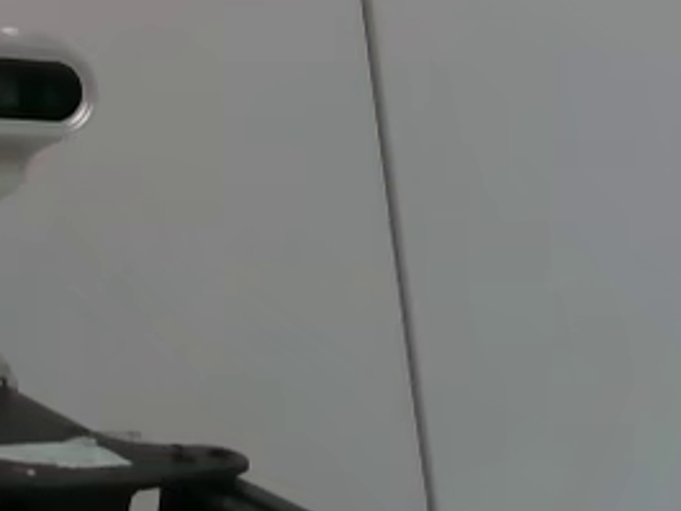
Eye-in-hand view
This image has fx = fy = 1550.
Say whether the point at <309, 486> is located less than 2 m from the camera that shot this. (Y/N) Y
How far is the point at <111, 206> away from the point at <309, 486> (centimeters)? 20.3 cm
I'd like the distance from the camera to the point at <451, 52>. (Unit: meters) 0.910 m
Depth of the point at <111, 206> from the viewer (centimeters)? 85.6 cm
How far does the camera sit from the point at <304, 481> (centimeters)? 90.6 cm
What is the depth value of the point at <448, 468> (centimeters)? 93.3 cm
